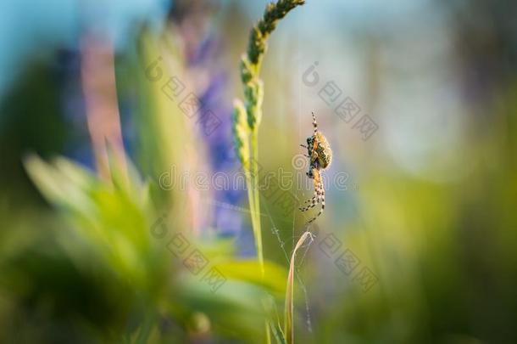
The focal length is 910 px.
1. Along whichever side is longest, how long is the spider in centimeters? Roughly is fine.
3 centimeters
